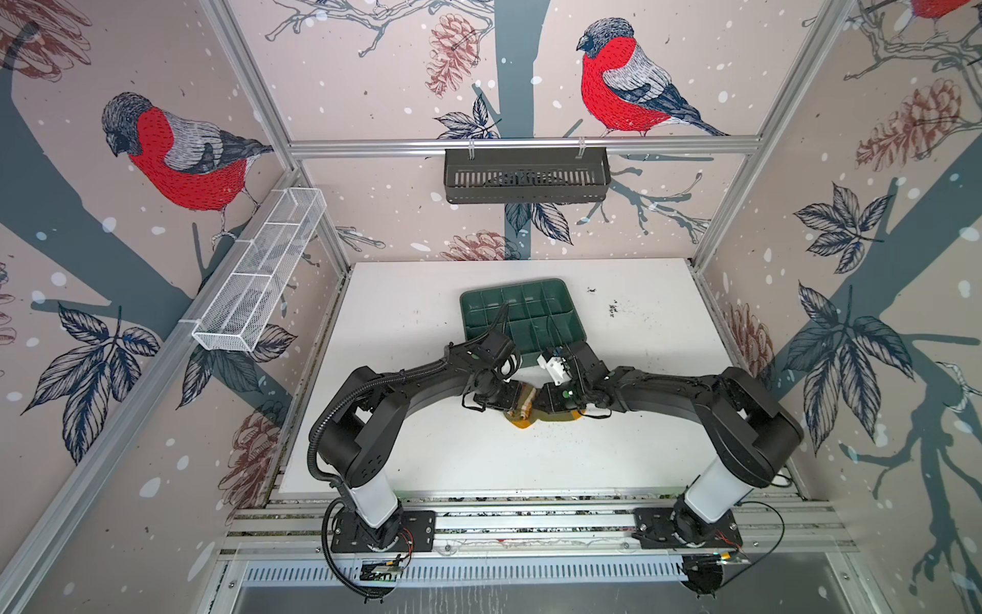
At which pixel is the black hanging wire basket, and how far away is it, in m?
(470, 176), 0.952 m
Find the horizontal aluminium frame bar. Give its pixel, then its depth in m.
(694, 145), 0.932 m
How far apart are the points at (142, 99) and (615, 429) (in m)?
1.09
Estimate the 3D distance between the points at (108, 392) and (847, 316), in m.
1.25
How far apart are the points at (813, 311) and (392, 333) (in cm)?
101.7
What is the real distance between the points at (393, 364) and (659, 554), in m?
0.73
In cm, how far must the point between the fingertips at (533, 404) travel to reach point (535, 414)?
2.4
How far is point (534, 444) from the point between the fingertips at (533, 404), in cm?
8.8
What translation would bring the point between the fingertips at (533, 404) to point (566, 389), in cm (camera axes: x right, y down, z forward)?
6.1, -6.2, -10.1
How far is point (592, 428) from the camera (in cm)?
88.3
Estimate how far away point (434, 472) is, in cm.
83.5
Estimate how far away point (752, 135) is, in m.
0.94
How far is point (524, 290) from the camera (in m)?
1.07
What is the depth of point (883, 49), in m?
0.64
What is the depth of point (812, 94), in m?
0.83
